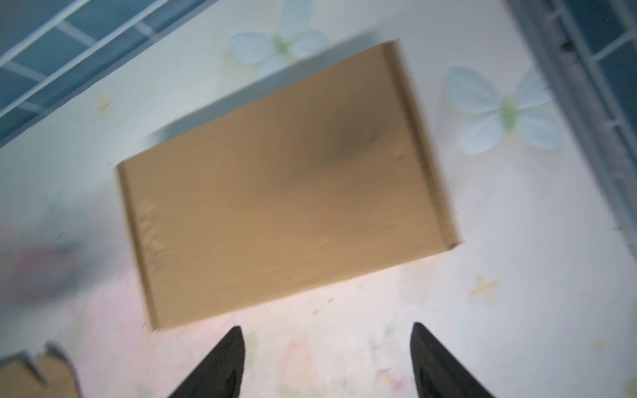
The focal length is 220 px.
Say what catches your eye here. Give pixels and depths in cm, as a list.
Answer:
- box (282, 185): 19.4 cm

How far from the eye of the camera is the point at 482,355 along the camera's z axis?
20.9cm

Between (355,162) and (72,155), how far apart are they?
1.300 ft

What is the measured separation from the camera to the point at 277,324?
24.7cm

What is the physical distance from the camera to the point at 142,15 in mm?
285

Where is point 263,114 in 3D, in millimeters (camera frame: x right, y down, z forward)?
(-54, -78, 199)

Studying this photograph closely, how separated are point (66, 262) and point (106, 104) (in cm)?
20.8

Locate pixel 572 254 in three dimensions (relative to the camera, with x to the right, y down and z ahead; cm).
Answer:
(22.1, 3.8, 20.0)

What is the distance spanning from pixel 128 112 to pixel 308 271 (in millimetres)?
315

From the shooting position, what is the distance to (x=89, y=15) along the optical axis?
26.4 cm

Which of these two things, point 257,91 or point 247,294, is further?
point 257,91

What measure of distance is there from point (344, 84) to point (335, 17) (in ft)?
0.385

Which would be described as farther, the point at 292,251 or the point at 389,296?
the point at 389,296

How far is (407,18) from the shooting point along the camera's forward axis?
23.2 centimetres

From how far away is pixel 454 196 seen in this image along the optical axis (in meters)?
0.218

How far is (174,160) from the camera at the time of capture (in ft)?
0.710

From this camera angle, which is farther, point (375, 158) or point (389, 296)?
point (389, 296)

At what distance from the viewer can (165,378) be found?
0.886ft
